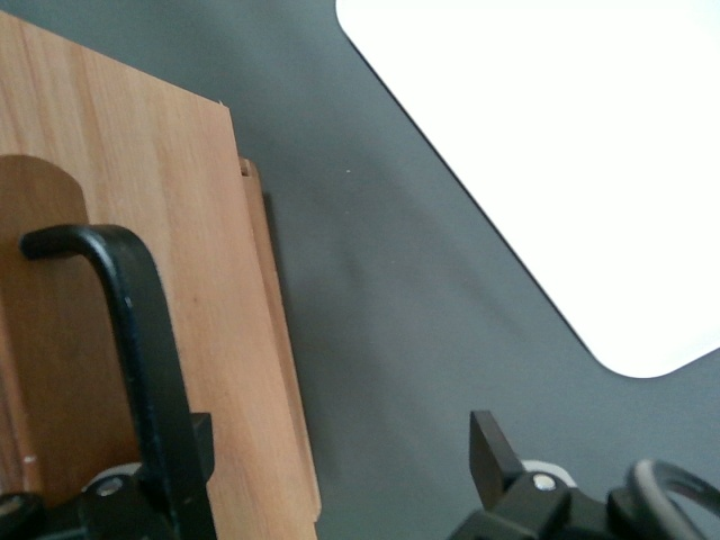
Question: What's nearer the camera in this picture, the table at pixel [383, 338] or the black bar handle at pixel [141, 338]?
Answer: The black bar handle

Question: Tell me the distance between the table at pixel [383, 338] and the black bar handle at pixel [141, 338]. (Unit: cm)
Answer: 29.4 centimetres

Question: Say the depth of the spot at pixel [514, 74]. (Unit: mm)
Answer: 316 millimetres

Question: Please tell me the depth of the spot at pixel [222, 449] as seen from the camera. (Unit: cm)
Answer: 17.6 centimetres

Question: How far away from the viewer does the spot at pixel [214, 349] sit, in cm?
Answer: 18.2 centimetres

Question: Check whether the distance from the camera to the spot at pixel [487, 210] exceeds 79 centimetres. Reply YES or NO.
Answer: NO

